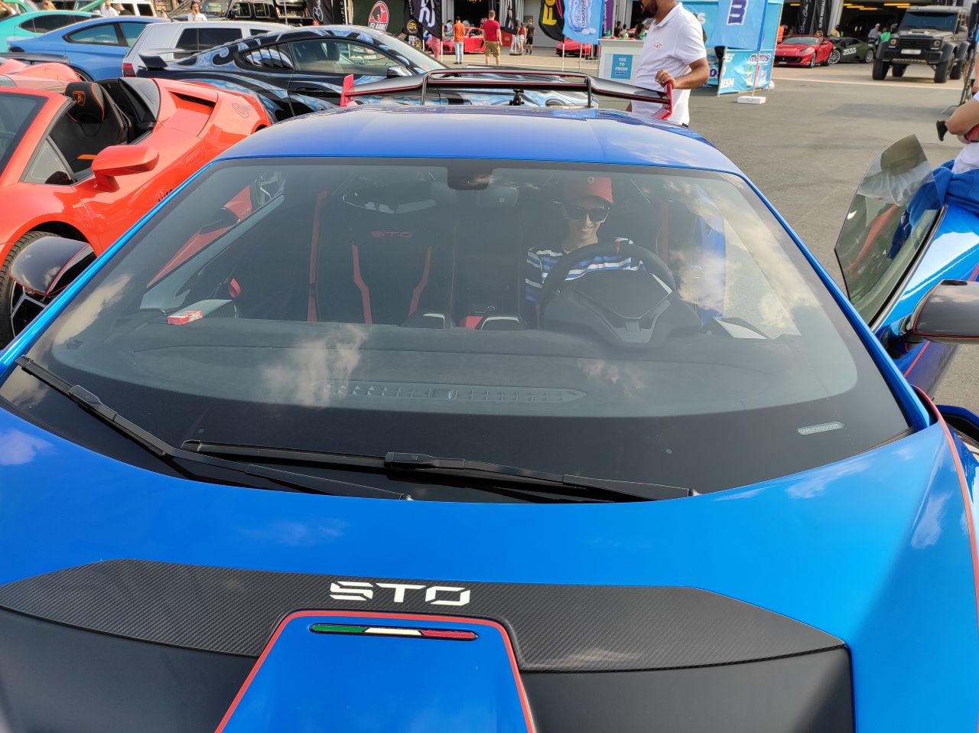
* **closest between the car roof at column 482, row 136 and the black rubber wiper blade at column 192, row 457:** The black rubber wiper blade.
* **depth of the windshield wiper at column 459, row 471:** 1.72 m.
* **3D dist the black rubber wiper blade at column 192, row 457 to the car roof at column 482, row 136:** 0.98 m.
